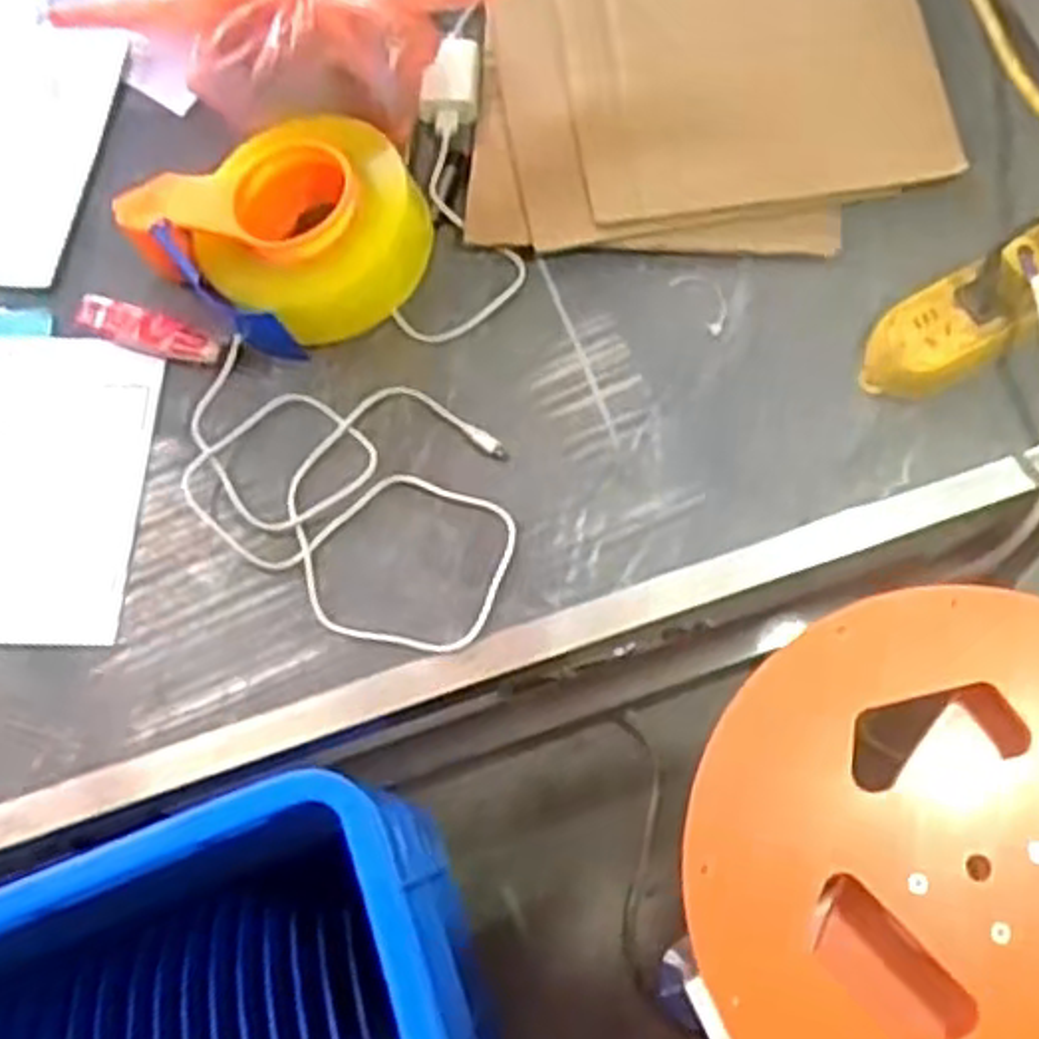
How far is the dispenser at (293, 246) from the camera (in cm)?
72.5
